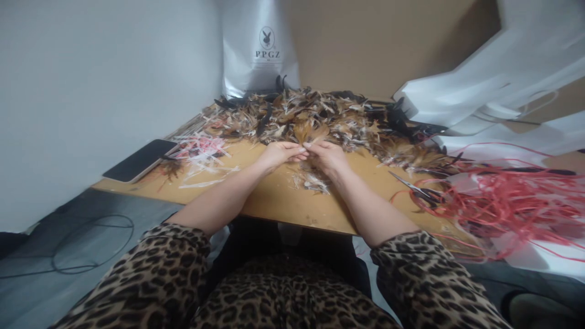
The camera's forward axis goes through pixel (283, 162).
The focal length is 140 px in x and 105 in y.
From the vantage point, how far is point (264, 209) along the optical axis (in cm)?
30.6

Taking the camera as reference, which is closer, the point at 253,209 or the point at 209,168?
the point at 253,209

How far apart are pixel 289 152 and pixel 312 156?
0.064m

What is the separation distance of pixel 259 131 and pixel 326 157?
225mm

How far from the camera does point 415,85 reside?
0.626m

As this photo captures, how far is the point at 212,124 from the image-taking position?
0.482 meters

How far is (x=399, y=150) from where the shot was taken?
0.385 m

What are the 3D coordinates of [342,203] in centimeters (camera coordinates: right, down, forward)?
(13.2, 12.1, 32.3)

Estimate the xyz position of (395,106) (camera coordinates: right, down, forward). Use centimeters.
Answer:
(47.9, -32.0, 61.8)

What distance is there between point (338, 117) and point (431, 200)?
355 millimetres

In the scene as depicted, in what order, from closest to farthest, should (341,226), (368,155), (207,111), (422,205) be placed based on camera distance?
1. (341,226)
2. (422,205)
3. (368,155)
4. (207,111)

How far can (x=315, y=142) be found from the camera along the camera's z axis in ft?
1.035

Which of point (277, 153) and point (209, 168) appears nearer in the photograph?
point (277, 153)

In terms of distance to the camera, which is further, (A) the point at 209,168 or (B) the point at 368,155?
(B) the point at 368,155

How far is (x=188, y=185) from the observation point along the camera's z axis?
327 millimetres

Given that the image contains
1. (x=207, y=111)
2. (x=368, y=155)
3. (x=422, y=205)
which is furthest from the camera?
(x=207, y=111)

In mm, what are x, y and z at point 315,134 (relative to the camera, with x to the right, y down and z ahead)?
(67, -80, 308)

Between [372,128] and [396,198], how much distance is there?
34.3cm

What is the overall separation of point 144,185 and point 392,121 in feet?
2.615

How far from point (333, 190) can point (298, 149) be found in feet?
0.505

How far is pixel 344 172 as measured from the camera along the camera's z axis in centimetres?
28.1

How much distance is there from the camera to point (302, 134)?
0.312 metres

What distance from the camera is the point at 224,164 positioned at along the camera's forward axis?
1.246 ft
